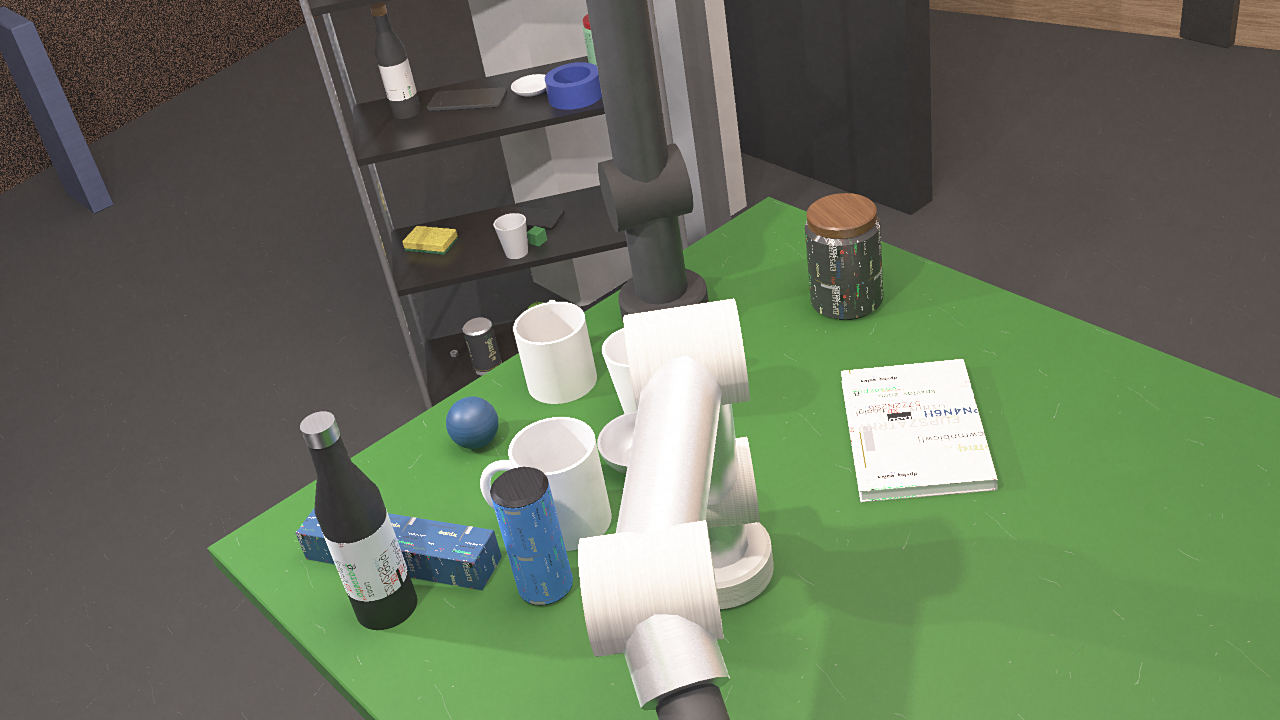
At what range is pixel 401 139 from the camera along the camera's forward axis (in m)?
2.63

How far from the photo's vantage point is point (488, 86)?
109.03 inches

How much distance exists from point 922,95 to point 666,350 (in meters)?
2.39

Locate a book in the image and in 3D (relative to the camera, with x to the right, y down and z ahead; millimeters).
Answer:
[916,431], at (279, 72, 1340)

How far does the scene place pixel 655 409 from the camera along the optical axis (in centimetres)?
91.6

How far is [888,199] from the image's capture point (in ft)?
10.98

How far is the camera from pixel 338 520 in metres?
1.17

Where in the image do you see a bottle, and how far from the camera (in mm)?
(357,530), 1174 mm

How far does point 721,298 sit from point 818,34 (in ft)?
5.97

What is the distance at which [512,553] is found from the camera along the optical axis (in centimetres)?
120.7

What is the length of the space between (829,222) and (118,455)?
2.10m

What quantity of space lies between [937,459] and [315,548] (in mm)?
623

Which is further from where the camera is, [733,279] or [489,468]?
[733,279]

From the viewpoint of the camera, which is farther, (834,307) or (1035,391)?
(834,307)

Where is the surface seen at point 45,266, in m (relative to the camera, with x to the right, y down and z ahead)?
(-1.690, -0.266, 3.767)

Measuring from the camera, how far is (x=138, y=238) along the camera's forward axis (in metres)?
3.82

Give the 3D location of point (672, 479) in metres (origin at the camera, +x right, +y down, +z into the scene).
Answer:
(0.021, 0.079, 0.873)

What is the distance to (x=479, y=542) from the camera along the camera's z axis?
126.9 cm

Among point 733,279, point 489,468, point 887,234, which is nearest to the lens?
point 489,468
